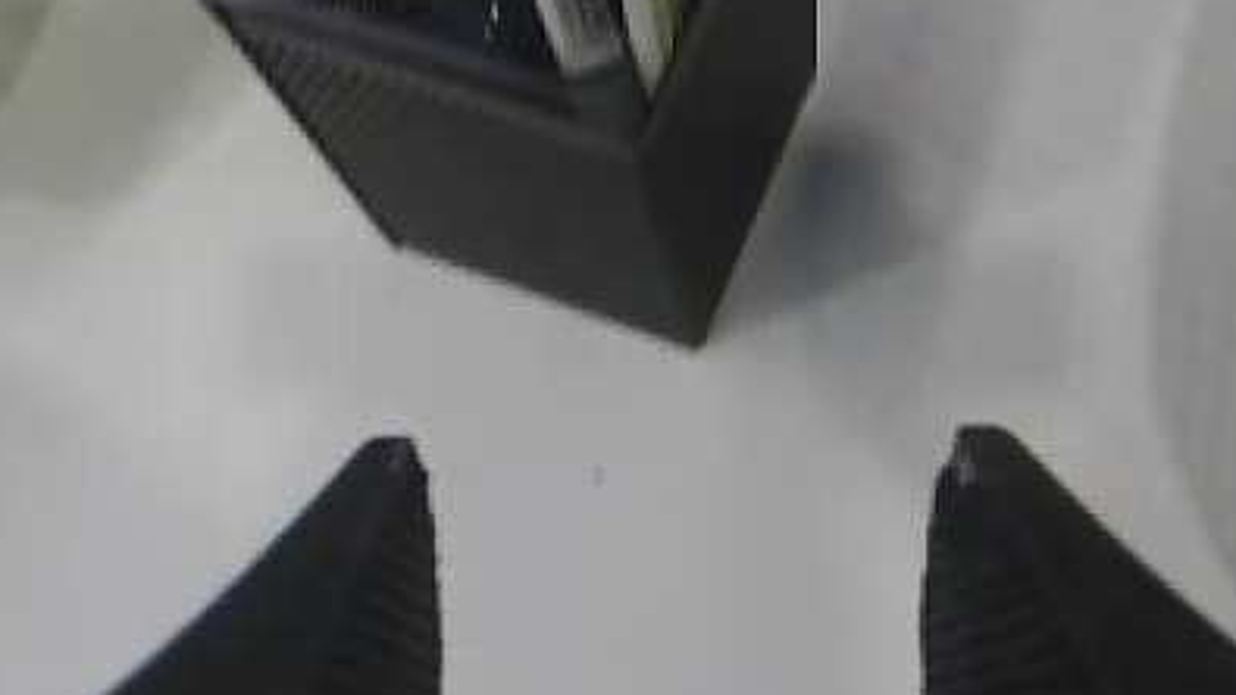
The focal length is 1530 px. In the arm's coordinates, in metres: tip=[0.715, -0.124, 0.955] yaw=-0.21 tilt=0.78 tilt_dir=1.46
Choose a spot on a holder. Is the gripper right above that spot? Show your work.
Holder: pixel (464, 151)
Going straight down, the gripper lands at: (750, 614)
Offset right in the image ≈ -0.041 m
Offset up in the image ≈ 0.067 m
Image right, in the arm's axes = (cos(yaw), sin(yaw)) = (cos(-0.21), sin(-0.21)) = (0.978, -0.208)
Image up, in the arm's axes = (-sin(yaw), cos(yaw)) = (0.208, 0.978)
Move = offset right × image right + offset up × image up = -0.041 × (0.978, -0.208) + 0.067 × (0.208, 0.978) = (-0.026, 0.074) m
New position = tip + move = (0.715, -0.124) + (-0.026, 0.074) = (0.689, -0.050) m
Length of the move = √((-0.026)² + 0.074²) = 0.078 m
Lined up (within 0.02 m)? 0.078 ≥ 0.02, so no
